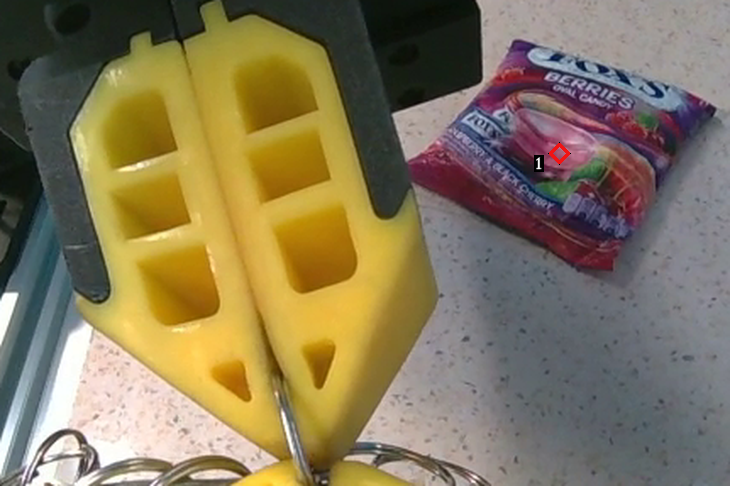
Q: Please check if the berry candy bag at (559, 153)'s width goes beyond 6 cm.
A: yes
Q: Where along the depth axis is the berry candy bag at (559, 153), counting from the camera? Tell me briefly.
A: 37.0 cm or so.
